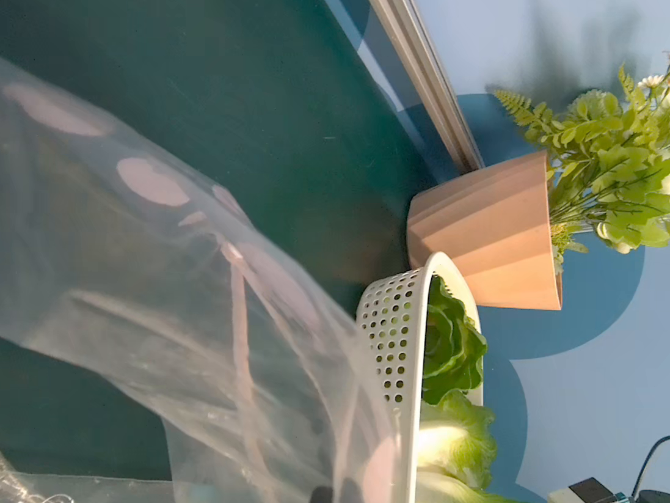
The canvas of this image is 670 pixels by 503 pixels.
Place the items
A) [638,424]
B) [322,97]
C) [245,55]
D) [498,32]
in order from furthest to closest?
[638,424], [498,32], [322,97], [245,55]

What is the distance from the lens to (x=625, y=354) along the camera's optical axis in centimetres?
70.2

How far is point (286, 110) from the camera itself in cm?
35.0

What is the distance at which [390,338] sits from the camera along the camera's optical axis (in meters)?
0.372

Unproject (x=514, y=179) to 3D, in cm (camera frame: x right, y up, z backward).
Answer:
(20.9, 7.7, -47.9)

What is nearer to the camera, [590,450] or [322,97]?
[322,97]

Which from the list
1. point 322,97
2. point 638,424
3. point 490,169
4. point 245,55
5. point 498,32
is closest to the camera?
point 245,55

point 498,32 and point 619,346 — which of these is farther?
point 619,346

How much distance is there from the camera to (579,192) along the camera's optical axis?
480 mm

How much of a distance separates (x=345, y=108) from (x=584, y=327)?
59.6cm

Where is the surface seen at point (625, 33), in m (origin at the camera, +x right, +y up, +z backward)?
(0.304, 0.213, -0.432)

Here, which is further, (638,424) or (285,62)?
(638,424)

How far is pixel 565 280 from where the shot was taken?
2.540ft

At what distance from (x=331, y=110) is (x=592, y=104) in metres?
0.309

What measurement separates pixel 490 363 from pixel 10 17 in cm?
82.1

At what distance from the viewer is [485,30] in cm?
44.3

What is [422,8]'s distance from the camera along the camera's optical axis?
0.426 m

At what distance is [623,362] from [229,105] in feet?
2.471

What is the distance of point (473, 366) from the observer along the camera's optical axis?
402 millimetres

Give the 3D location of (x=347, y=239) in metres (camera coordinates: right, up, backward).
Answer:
(0.012, 0.010, -0.423)

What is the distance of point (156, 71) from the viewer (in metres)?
0.243

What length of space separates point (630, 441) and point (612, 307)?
0.206 meters

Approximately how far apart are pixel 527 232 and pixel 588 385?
1.383ft
